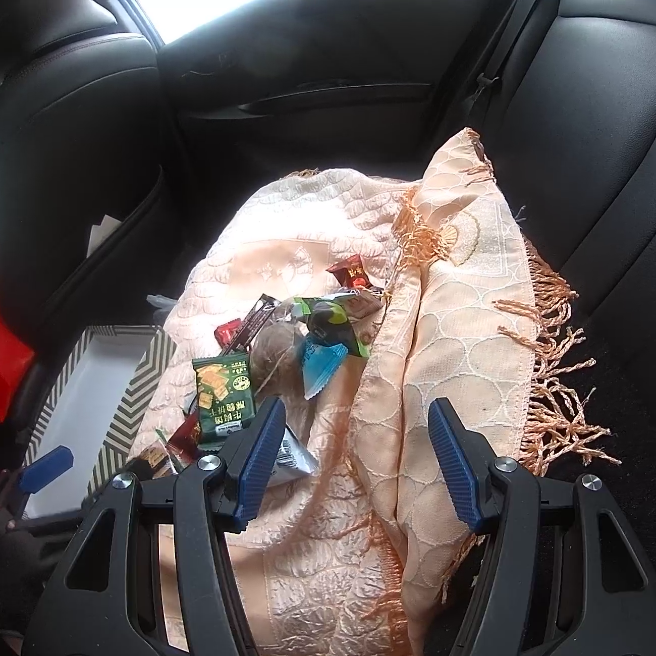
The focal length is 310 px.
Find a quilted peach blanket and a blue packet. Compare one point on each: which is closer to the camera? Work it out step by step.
Quilted peach blanket: at (346, 559), depth ≈ 17.6 cm
Blue packet: at (321, 361), depth ≈ 22.6 cm
Compare the depths: 17.6 < 22.6
Closer: quilted peach blanket
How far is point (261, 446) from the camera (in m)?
0.092
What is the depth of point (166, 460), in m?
0.208
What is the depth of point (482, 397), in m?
0.134
